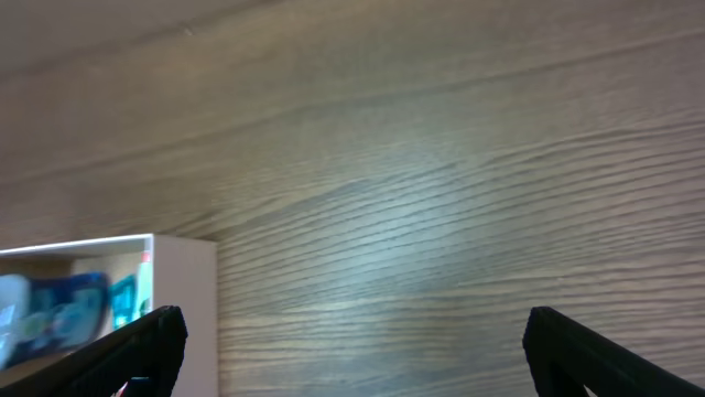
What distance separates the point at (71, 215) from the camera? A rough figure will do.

0.44 m

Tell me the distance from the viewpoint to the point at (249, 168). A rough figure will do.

0.41 m

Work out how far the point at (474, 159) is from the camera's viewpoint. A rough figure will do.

0.37 m

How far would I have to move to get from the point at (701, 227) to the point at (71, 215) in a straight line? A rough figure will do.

0.67 m

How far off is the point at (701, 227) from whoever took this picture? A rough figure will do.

0.32 m

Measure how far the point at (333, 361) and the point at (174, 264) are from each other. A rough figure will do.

0.18 m

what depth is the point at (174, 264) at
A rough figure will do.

0.33 m

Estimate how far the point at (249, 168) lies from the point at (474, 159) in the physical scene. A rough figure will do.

0.25 m

